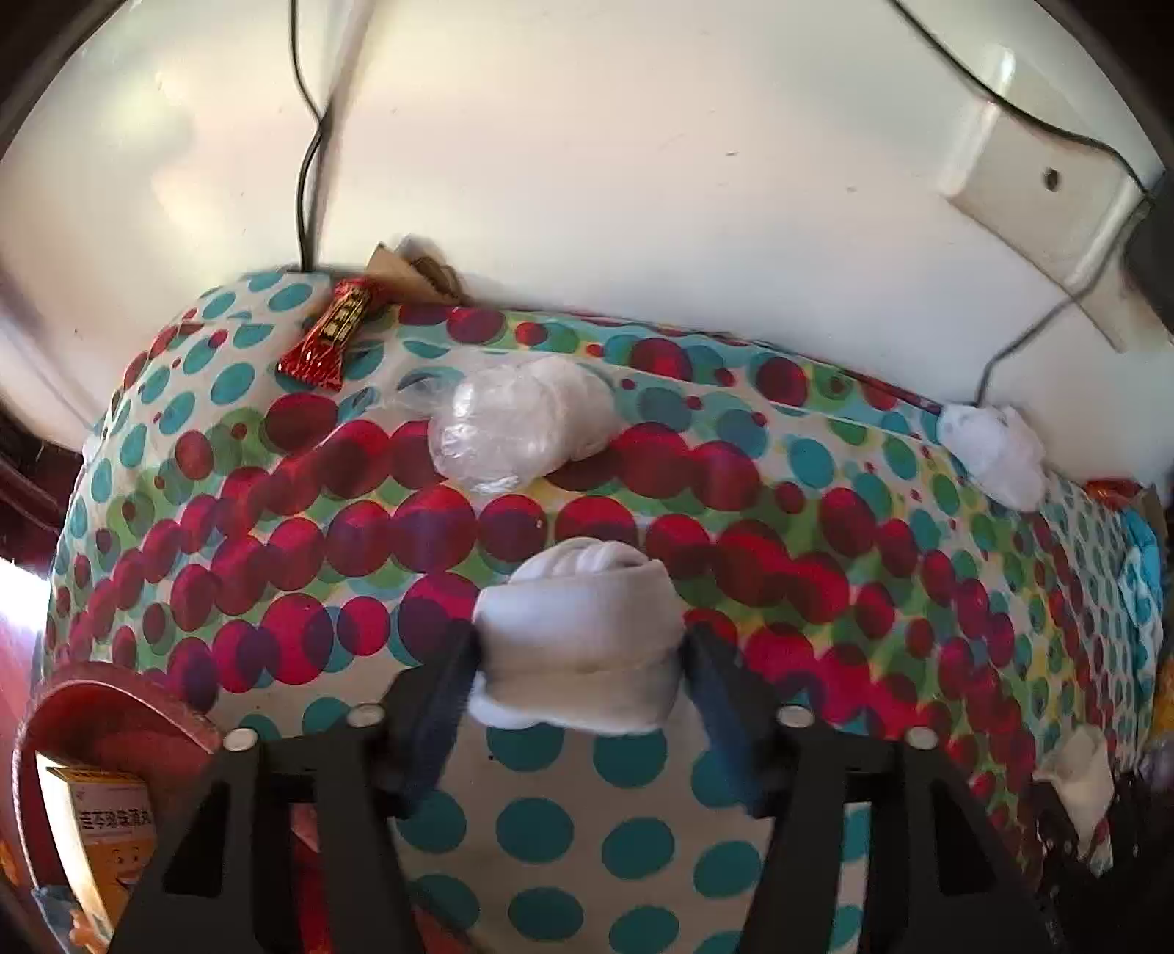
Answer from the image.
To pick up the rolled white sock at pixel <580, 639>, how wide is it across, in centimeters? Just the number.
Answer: 5.5
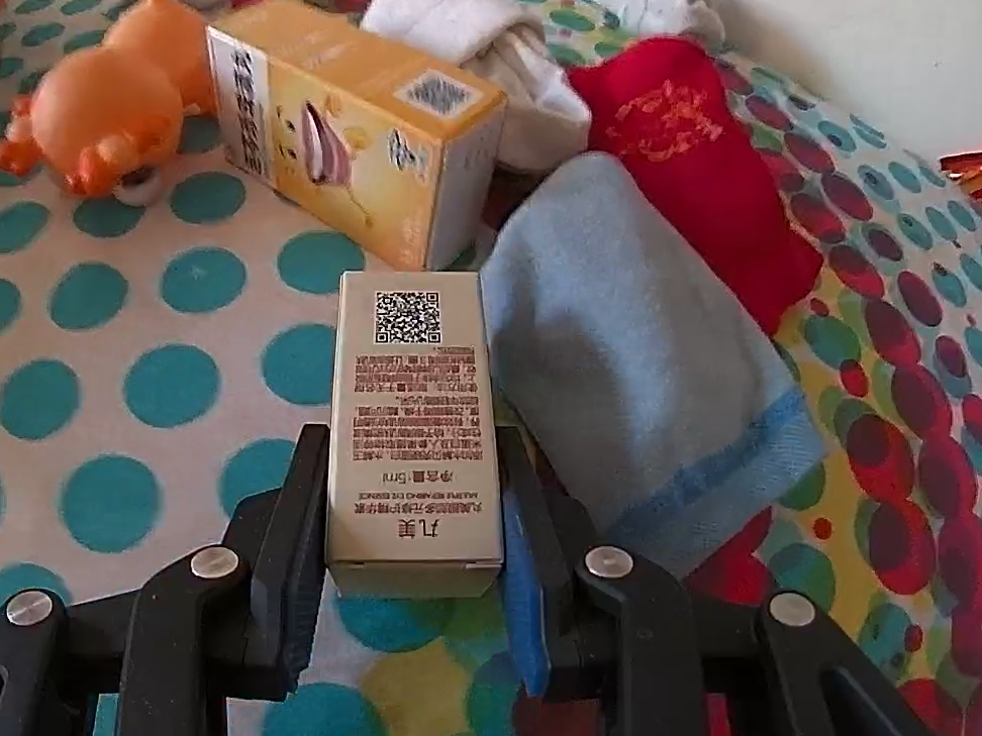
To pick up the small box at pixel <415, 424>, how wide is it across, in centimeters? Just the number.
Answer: 2.9
